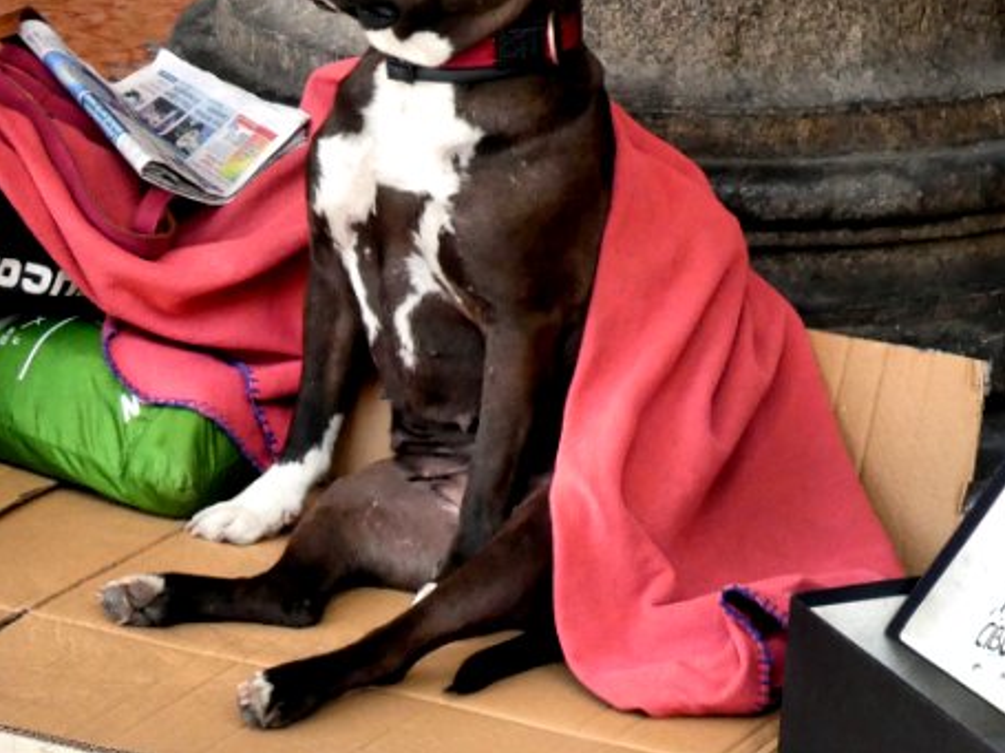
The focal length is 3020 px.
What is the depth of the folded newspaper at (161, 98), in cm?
387.7
